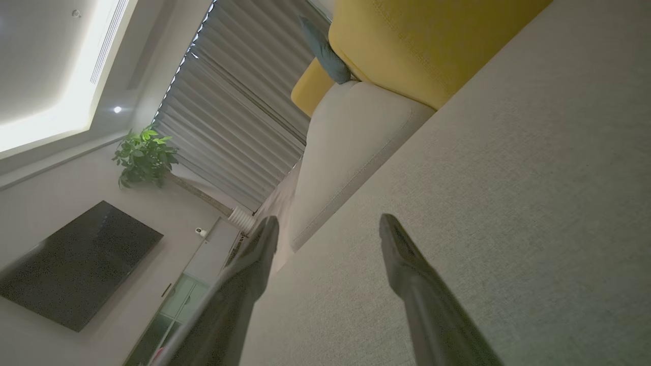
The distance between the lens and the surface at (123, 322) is 2.1 m.
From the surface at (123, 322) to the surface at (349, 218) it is 2.7 m.
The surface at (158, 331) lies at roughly 2.1 m from the camera.
